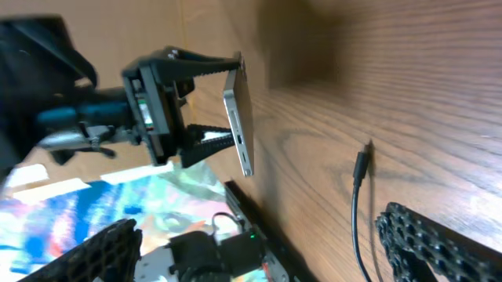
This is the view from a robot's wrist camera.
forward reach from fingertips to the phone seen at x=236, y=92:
0.118 meters
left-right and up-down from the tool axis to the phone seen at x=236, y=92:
left 0.010 meters and up 0.024 meters
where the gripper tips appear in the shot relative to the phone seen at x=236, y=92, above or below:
below
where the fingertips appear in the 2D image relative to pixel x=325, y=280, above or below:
above
